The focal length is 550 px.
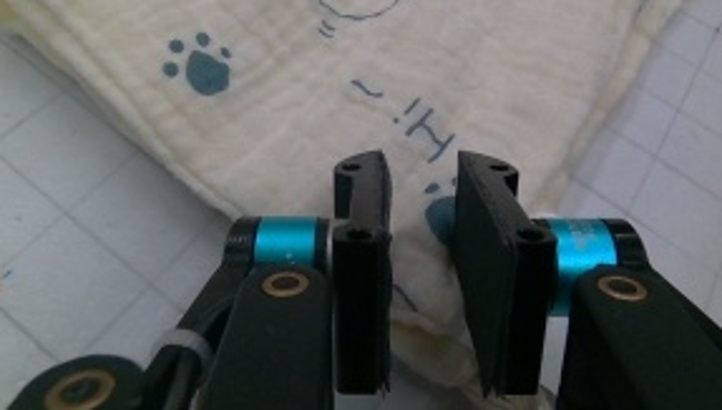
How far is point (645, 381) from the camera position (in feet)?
0.170

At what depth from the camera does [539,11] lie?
15.2cm

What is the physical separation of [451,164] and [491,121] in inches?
0.78

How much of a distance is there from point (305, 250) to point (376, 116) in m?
0.046

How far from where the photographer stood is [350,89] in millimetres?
118

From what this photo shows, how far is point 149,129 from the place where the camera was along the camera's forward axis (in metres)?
0.101

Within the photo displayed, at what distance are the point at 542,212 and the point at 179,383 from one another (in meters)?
0.080

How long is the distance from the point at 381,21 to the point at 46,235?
88 millimetres

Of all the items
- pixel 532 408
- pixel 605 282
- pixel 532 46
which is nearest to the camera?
pixel 605 282

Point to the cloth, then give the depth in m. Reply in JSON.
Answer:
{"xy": [338, 23], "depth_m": 0.128}

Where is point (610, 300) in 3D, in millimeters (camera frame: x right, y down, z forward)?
(29, 11, 64)

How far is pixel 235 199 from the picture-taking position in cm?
10.0

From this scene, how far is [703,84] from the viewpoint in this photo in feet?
0.502

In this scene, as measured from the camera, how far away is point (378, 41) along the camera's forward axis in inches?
5.05

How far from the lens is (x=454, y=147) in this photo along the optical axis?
113 mm

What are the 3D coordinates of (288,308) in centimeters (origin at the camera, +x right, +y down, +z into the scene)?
(-0.8, 1.2, 6.3)

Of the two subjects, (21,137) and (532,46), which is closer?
(21,137)

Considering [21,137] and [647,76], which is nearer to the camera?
[21,137]
